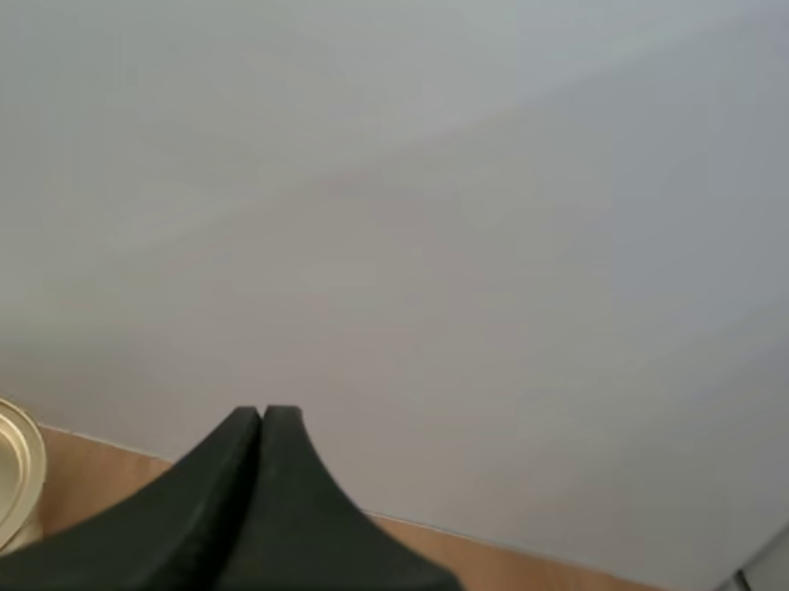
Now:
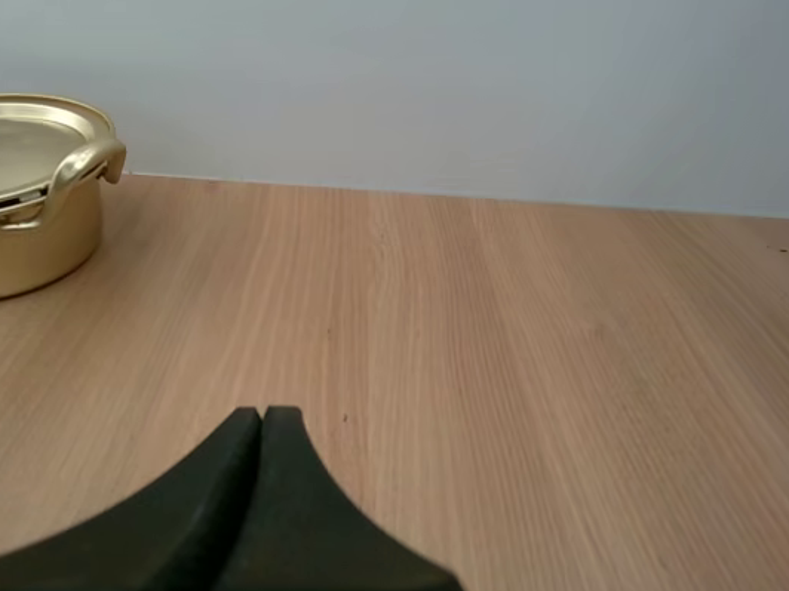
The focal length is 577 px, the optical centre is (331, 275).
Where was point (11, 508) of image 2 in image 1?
out of view
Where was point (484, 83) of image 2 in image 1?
[393, 442]
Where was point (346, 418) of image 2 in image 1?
out of view
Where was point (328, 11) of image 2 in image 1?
[262, 370]
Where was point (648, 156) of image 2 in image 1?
[533, 515]
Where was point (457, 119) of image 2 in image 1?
[367, 460]
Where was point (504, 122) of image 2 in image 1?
[409, 470]
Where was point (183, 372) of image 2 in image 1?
out of view
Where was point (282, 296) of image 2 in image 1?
out of view
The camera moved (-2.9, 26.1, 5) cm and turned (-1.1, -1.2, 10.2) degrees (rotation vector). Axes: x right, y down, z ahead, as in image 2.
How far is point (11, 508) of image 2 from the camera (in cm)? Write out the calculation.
Same point in image 1: out of view, so can't triangulate
Depth by eye ≈ 23.1 cm
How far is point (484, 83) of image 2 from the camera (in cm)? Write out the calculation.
Same point in image 1: (393, 442)
Lens distortion: small
Without the rotation = (393, 442) rotated by (1.1, 1.2, -10.2) degrees = (432, 416)
Parallax in y = 416 - 83 = 333 px
Pixels from centre = 416 - 275 = 141 px
Depth = (focal length · move down - pixels from centre · move ahead) / parallax = (577 · 26.1 - 141 · 5) / 333 = (15059.7 - 705) / 333 = 14354.7 / 333 = 43.1 cm
